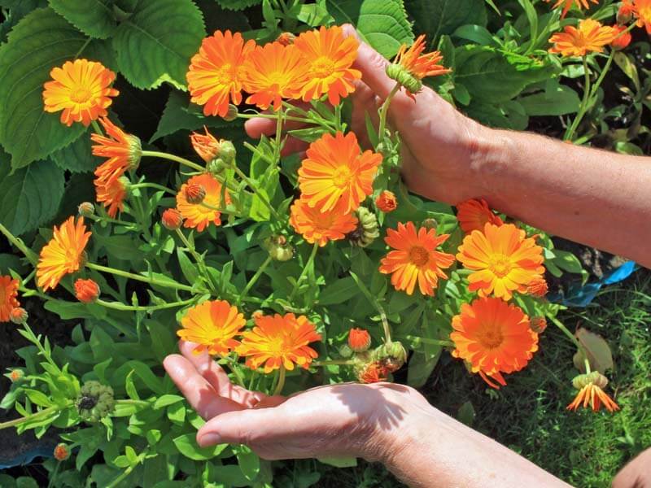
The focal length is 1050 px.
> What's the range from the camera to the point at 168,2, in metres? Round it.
0.85 m
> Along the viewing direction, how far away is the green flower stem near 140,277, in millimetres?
729 mm
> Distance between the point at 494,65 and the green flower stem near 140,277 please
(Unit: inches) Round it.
14 in
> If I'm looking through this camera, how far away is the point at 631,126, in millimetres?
1032 mm
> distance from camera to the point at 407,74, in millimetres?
679 mm
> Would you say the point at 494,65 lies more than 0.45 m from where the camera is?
yes
